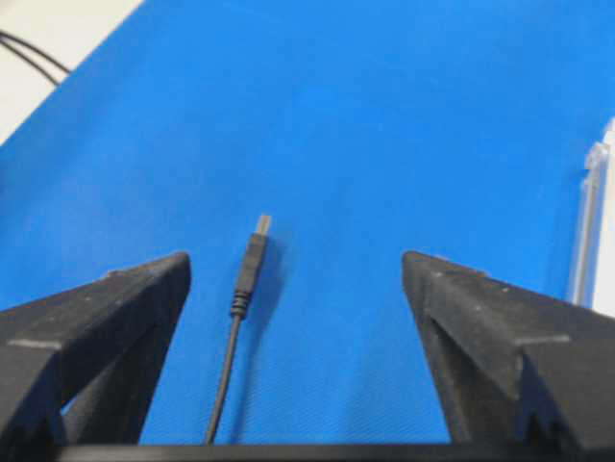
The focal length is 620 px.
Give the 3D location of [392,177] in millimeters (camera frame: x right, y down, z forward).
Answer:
(42, -29, 292)

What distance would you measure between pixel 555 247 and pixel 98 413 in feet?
0.734

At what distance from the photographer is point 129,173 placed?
0.279m

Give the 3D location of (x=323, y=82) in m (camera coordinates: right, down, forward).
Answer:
(0.010, -0.082, 0.324)

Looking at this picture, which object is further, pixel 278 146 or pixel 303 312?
pixel 278 146

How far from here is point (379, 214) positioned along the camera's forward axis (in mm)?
280

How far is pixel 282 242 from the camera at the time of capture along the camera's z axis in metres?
0.267

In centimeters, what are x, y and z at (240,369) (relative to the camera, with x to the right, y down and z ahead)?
(-2.3, 4.8, 23.3)

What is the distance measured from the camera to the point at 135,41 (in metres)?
0.326

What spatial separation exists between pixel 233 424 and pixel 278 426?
0.051 ft

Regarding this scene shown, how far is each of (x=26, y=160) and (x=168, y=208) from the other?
0.068m

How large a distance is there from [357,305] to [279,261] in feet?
0.124

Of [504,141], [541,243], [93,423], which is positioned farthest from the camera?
[504,141]

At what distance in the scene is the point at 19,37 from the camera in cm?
32.7

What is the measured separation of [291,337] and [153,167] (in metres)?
0.103

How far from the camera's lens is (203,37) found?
0.334 m

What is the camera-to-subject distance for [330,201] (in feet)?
0.924

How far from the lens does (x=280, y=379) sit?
0.232 meters

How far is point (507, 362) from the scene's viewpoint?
8.9 cm

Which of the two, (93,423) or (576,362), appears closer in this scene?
(576,362)

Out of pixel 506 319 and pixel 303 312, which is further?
pixel 303 312

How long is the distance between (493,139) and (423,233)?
0.239ft

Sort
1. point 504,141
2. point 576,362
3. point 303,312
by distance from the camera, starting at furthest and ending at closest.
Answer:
1. point 504,141
2. point 303,312
3. point 576,362
